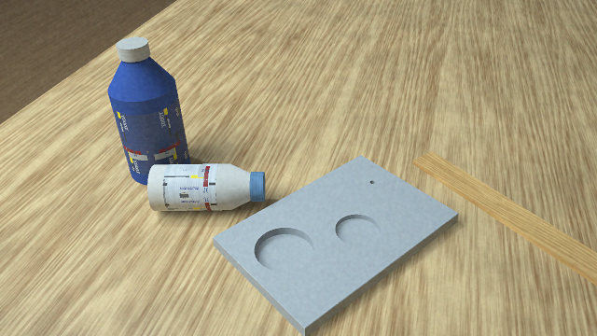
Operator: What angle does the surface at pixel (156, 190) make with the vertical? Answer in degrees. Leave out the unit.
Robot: 31
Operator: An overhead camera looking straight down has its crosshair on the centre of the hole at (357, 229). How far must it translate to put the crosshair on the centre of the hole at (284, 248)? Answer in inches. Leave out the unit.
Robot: 2.8
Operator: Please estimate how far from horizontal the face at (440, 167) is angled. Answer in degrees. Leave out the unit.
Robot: 0
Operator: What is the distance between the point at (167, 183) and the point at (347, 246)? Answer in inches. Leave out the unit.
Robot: 7.2
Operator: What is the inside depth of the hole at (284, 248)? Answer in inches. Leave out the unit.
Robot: 0.3
